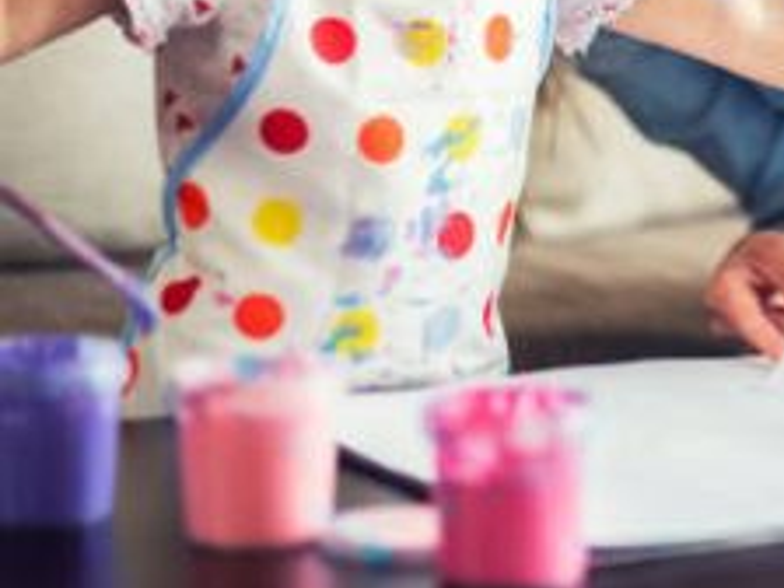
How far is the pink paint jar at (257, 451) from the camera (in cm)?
134.6
